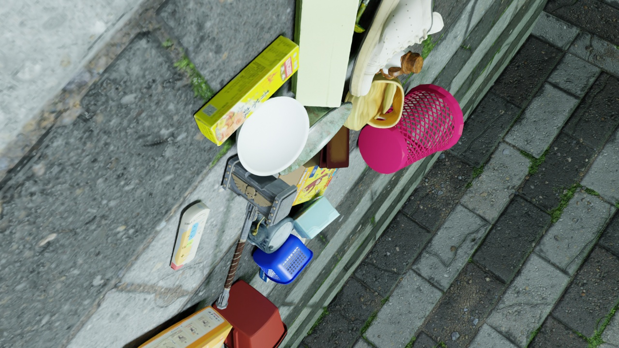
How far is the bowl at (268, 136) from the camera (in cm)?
58.5
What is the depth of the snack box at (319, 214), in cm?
92.4
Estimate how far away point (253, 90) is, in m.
0.50
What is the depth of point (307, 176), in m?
0.81
